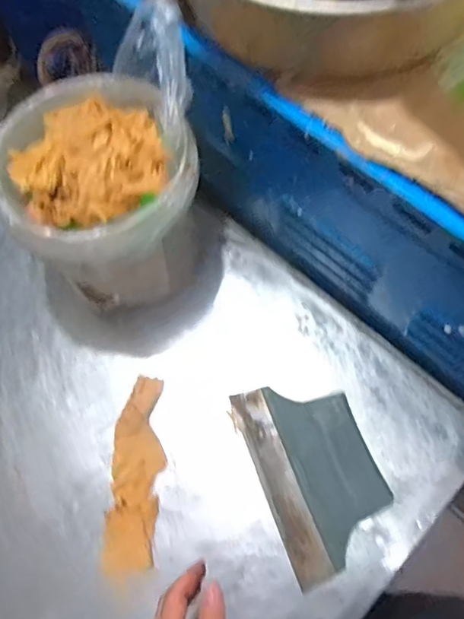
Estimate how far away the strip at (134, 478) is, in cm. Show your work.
Opposite edges: (147, 376), (125, 579)
Physical size ≈ 22.4 cm
Apparent size = √((147 - 125)² + (579 - 376)²) = 204 px
Focal length ≈ 490 px
Distance = focal length × physical size / apparent size = 490 × 22.4 / 204 = 53.8 cm
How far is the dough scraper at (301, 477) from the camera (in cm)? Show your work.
Opposite edges: (264, 387), (338, 572)
Physical size ≈ 21.7 cm
Apparent size = √((338 - 264)² + (572 - 387)²) = 199 px
Distance = focal length × physical size / apparent size = 490 × 21.7 / 199 = 53.4 cm
